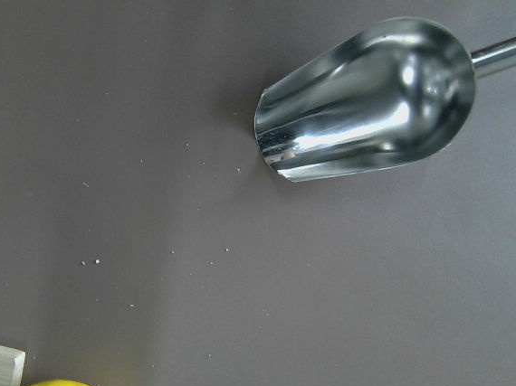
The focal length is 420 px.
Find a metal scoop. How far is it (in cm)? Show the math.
Location: (384, 99)
Endpoints: (356, 35), (421, 157)
Size in pixels = √((421 - 356)² + (157 - 35)²) = 138 px
Actual size ≈ 9.6 cm
Distance = focal length · actual size / size in pixels = 420 · 9.6 / 138 = 29.2 cm
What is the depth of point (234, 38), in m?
0.320
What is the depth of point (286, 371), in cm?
34.2
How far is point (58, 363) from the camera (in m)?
0.340
